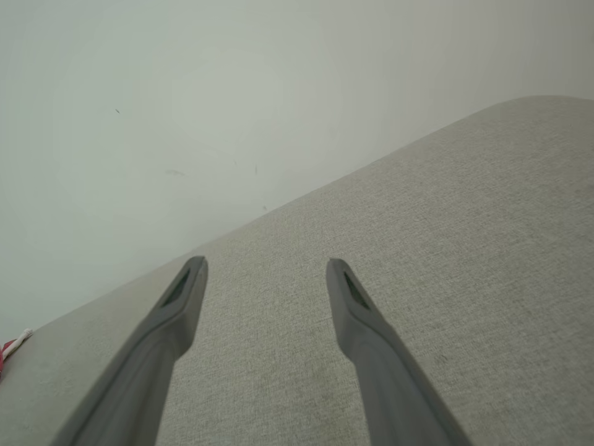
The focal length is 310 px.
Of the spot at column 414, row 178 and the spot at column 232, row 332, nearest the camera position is the spot at column 232, row 332.
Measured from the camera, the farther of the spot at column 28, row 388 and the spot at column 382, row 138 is the spot at column 382, row 138.
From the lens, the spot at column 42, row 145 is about 0.585 m away.
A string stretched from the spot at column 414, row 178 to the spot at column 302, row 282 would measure 0.170 m.
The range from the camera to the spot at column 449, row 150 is 0.360 m.
